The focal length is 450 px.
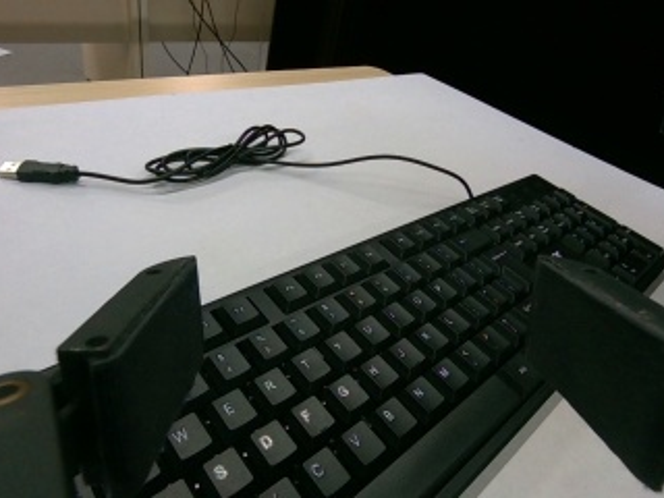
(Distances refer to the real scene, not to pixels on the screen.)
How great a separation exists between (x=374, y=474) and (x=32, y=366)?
5.84 inches

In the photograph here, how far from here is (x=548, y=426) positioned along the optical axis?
21.7cm

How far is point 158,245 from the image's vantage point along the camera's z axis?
0.866 ft

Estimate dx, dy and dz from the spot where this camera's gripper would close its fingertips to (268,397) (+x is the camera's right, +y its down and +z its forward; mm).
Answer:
(-34, 51, 63)

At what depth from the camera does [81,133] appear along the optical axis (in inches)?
13.60

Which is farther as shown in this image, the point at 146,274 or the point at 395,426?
the point at 395,426

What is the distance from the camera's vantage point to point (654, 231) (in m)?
0.41

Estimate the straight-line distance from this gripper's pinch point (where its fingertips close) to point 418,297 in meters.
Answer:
0.13

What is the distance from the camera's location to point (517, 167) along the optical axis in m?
0.46

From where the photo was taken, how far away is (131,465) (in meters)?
0.07

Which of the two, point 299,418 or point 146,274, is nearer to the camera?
point 146,274

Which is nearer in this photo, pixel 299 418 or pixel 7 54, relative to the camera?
pixel 299 418

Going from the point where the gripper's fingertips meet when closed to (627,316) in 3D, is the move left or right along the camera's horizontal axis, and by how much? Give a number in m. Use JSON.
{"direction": "right", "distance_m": 0.040}

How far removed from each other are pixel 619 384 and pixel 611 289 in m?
0.02

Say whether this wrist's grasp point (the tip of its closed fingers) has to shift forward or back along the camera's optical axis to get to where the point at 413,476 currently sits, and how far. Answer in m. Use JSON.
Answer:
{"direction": "forward", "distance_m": 0.053}

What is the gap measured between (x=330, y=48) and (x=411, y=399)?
49.54 inches

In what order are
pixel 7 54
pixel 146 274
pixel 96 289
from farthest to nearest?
pixel 7 54 → pixel 96 289 → pixel 146 274

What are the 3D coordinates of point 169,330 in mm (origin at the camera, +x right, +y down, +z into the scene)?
(-31, 16, 85)

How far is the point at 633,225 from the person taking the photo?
0.41 m

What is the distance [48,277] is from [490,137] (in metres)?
0.45

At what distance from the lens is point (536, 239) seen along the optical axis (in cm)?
31.5

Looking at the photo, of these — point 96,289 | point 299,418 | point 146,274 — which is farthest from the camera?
point 96,289

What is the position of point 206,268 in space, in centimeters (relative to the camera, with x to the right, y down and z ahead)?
(-7.2, 1.1, 25.7)

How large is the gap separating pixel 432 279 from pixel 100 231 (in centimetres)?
19.6

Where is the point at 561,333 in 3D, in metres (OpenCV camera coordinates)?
(0.046, 0.017, 0.090)

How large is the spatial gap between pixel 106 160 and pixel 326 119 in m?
0.22

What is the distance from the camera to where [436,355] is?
21.3cm
